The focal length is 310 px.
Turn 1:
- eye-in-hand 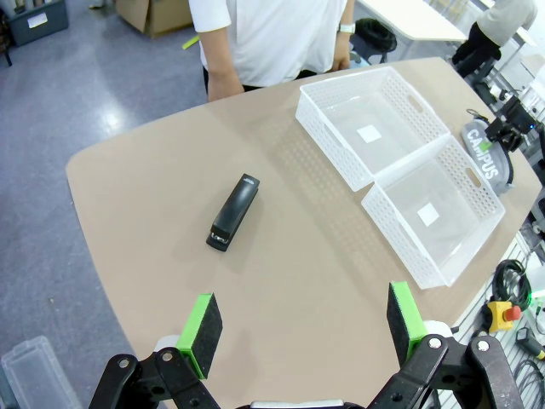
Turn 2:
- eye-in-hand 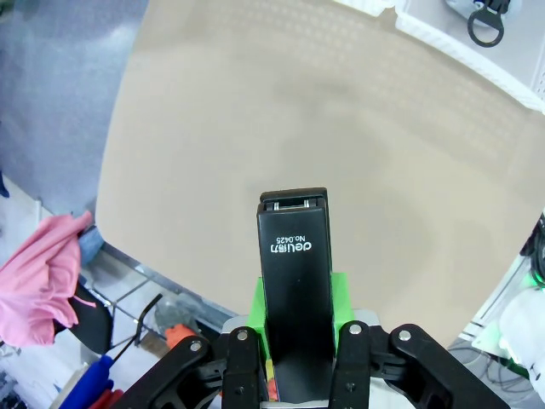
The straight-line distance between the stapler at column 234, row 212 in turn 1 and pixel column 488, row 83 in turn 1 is 149 inches.
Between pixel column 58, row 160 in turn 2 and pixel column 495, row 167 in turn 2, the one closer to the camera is pixel column 495, row 167 in turn 2.
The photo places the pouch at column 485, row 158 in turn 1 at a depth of 26 inches.
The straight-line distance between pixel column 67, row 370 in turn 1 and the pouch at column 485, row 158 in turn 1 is 64 inches.
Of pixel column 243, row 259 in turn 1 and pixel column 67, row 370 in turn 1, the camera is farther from pixel column 67, row 370 in turn 1.
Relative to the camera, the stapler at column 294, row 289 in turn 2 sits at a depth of 5 inches.
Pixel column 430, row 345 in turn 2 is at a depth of 4 inches.
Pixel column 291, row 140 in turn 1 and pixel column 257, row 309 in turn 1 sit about 12 inches from each other.
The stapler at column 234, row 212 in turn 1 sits 17 inches from the camera.
